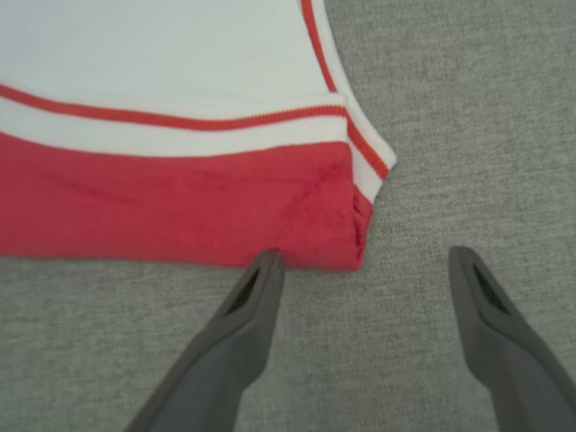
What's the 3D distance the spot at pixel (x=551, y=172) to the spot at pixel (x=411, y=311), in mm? 60 millimeters
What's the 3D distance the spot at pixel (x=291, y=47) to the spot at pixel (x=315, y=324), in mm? 87 millimeters
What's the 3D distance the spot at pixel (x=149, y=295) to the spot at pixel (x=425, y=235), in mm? 82 millimeters
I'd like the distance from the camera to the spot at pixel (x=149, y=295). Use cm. 12.4 centimeters
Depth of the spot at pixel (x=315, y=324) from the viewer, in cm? 11.6 centimeters
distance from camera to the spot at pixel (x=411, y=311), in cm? 11.3 centimeters
